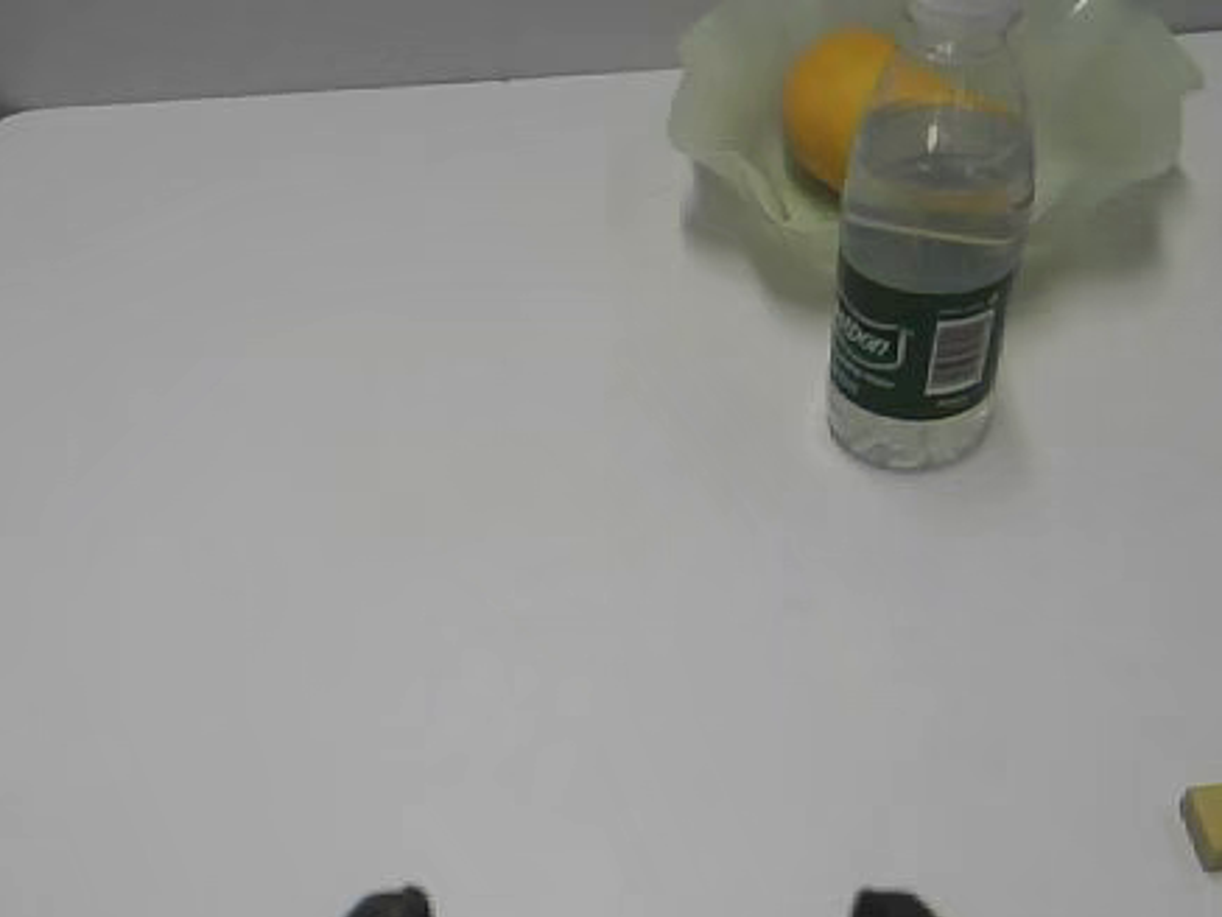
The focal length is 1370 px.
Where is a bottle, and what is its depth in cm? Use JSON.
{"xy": [935, 202], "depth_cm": 41.6}
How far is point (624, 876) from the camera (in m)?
0.390
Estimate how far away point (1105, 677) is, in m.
0.426
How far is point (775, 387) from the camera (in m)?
0.522
